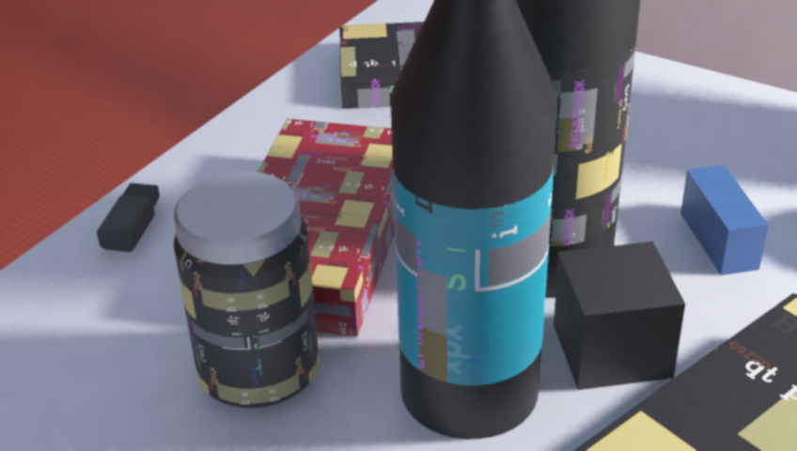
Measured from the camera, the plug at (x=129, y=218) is 75 centimetres away.
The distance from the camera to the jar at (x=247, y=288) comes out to 58 centimetres.
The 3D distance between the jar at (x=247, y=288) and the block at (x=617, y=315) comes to 19 centimetres.
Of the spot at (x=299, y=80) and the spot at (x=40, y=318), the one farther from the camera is the spot at (x=299, y=80).
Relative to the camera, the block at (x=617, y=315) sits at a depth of 61 centimetres.
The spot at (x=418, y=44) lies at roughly 51 centimetres from the camera.
